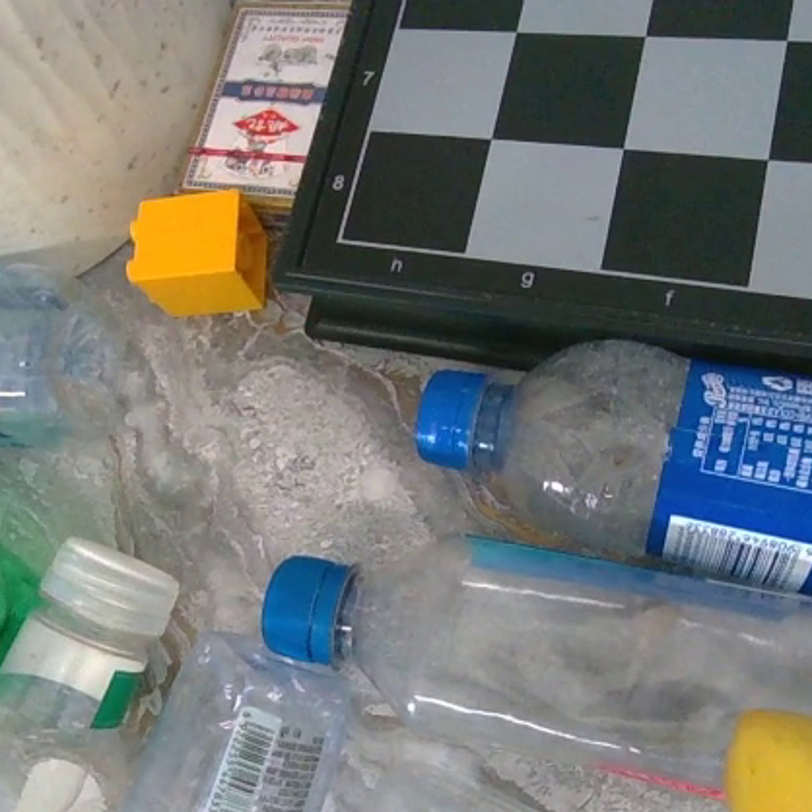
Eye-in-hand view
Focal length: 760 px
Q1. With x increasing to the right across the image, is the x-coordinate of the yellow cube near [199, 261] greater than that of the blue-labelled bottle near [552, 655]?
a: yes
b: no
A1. b

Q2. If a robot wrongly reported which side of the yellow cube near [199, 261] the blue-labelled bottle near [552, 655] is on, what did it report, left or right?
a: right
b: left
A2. b

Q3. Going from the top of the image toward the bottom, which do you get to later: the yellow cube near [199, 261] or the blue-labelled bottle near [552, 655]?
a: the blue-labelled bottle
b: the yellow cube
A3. a

